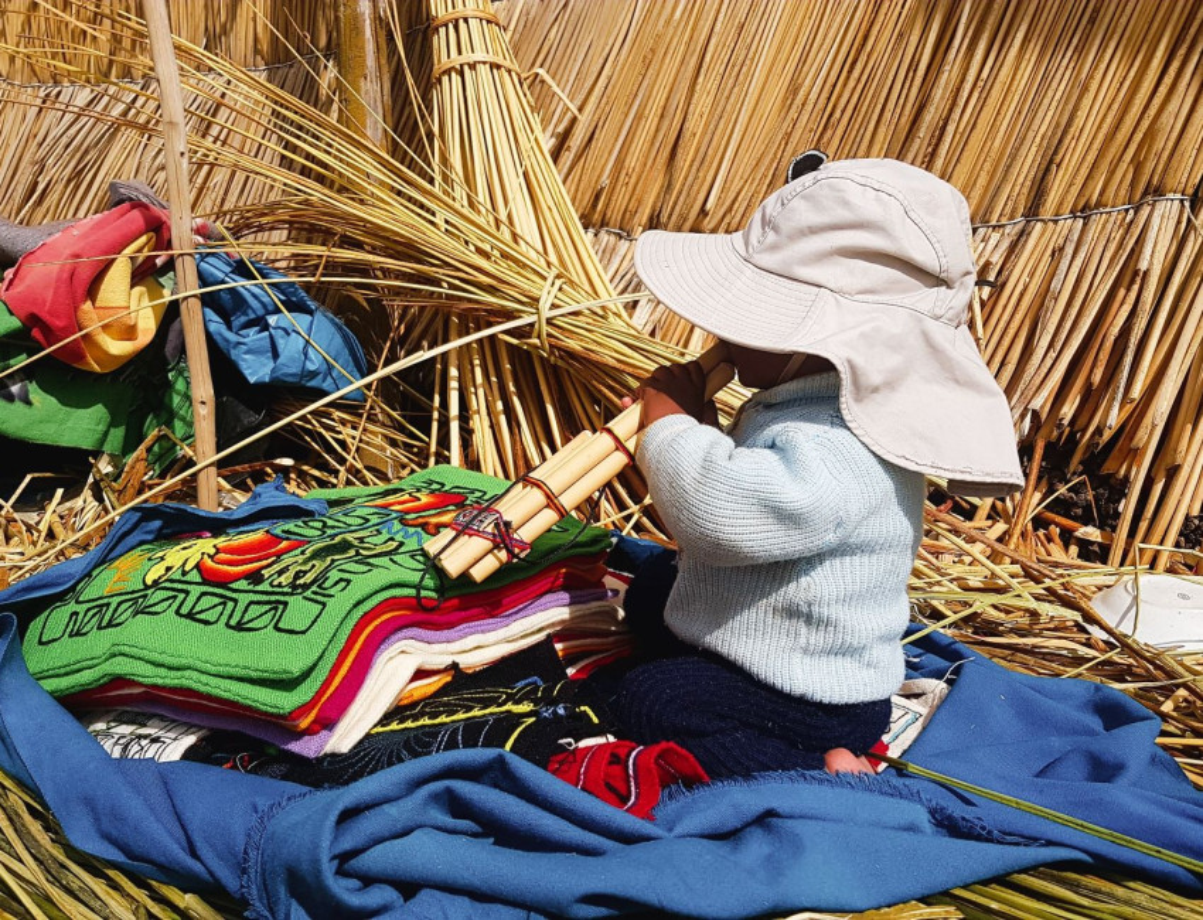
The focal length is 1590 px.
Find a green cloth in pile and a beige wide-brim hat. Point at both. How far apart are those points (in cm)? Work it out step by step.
Green cloth in pile: pixel (269, 595), depth ≈ 123.7 cm
Beige wide-brim hat: pixel (859, 310), depth ≈ 118.3 cm
Offset in the image plane ≈ 50.0 cm
Depth offset = 123.7 − 118.3 = 5.4 cm
Distance = √(offset in the image plane² + depth offset²) = √(50.0² + 5.4²) = 50.3 cm
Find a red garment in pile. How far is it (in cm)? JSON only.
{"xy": [358, 650], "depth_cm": 121.8}
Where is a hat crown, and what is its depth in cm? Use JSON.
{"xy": [869, 235], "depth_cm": 117.3}
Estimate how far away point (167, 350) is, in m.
1.655
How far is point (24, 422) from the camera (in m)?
1.584
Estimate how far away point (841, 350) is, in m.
1.160
